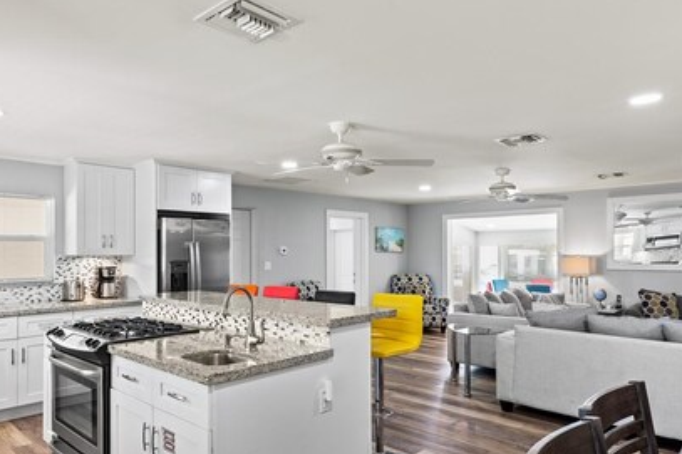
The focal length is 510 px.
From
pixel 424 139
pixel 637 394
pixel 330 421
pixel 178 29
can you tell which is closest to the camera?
pixel 637 394

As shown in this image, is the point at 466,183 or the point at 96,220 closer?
the point at 96,220

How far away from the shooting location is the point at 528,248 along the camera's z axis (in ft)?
32.2

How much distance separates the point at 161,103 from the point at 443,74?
1649mm

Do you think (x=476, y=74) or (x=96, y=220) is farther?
(x=96, y=220)

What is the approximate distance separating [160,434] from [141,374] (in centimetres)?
30

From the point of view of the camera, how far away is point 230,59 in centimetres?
243

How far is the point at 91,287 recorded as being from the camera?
4.99m

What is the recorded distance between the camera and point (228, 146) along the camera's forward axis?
14.2 feet

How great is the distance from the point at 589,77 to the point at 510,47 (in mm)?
688

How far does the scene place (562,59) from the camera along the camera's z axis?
262 cm

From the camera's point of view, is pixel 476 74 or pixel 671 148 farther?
pixel 671 148

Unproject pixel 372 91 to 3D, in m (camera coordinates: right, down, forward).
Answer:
(0.17, -0.77, 2.99)

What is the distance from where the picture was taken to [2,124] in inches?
134

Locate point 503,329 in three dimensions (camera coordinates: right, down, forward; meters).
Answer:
(1.68, 1.08, 5.50)

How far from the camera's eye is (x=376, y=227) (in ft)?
29.5

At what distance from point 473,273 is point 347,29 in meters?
8.74

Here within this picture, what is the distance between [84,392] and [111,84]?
173cm

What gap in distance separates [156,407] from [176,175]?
10.6 ft

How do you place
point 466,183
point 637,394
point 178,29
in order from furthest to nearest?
point 466,183
point 178,29
point 637,394

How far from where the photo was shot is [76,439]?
2.73 meters

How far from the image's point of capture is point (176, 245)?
498 cm

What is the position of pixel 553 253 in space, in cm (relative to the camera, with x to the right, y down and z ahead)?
(372, 50, 949)
